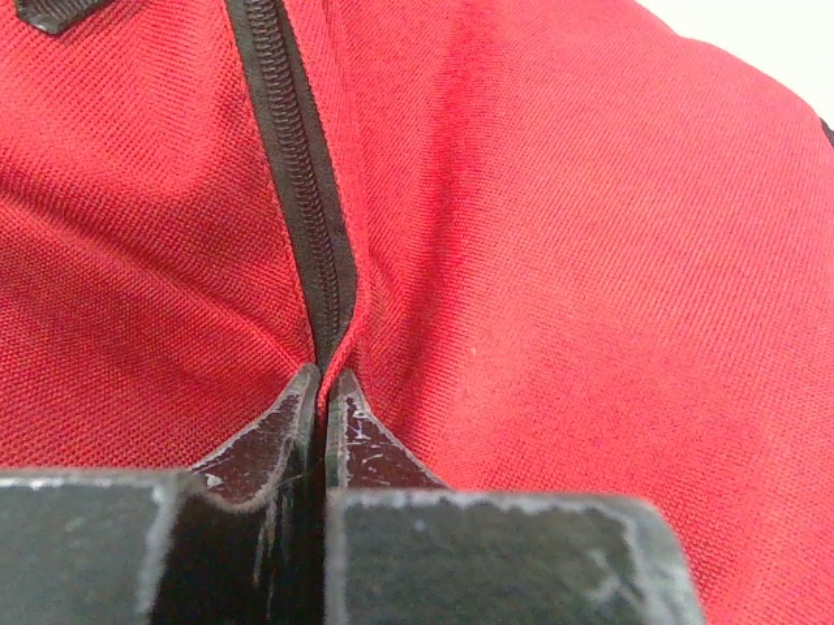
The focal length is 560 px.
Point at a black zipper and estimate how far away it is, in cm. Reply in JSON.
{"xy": [302, 171], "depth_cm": 14.3}
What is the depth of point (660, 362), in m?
0.155
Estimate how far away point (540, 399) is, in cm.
14.9
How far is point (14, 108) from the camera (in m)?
0.144
